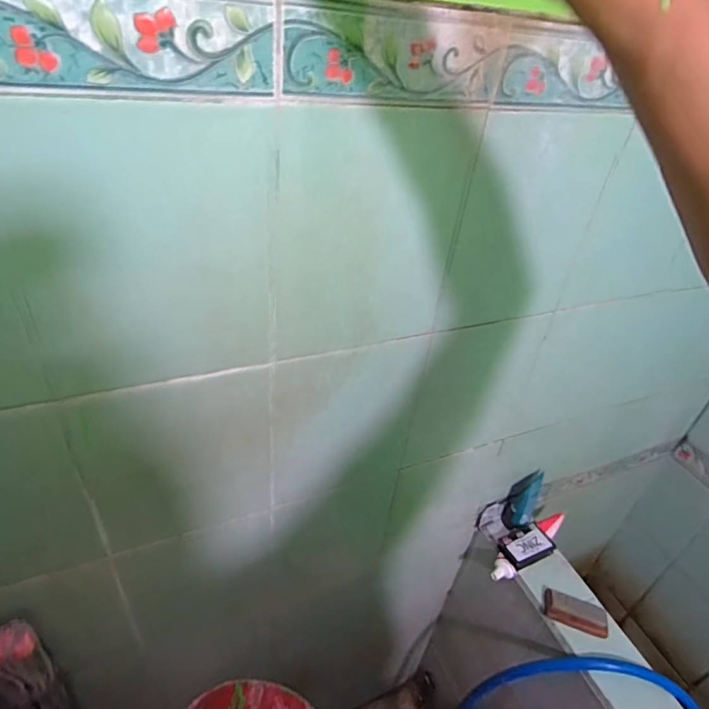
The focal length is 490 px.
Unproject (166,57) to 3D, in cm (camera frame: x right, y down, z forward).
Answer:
(-12.7, -20.0, 33.0)

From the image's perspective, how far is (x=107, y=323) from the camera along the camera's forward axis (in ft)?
1.400

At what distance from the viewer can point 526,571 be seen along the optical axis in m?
0.949

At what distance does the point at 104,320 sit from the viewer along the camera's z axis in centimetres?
42.4

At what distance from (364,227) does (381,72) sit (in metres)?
0.133

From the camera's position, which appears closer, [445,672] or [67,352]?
[67,352]

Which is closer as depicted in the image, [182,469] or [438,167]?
[438,167]

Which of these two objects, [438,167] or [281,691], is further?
[281,691]

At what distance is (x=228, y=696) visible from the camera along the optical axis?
69.7 centimetres

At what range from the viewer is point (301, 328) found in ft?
1.674

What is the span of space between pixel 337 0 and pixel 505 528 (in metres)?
0.959

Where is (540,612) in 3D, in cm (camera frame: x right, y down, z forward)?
(33.9, 46.9, 89.0)

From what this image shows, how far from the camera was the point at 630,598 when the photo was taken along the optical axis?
58.56 inches

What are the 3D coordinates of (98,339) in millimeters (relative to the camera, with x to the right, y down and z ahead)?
(-226, -13, 432)

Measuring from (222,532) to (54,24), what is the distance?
574mm

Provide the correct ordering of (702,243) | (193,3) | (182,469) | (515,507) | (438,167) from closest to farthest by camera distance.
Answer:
(702,243)
(193,3)
(438,167)
(182,469)
(515,507)

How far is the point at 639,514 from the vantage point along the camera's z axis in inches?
53.02

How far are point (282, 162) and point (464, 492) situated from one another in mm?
699

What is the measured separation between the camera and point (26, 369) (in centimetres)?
41.6

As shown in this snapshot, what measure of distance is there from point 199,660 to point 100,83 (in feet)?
3.117

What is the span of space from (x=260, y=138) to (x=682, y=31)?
0.279m

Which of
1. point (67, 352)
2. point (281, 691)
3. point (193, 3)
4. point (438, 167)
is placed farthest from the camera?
point (281, 691)

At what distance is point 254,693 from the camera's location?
0.705 m
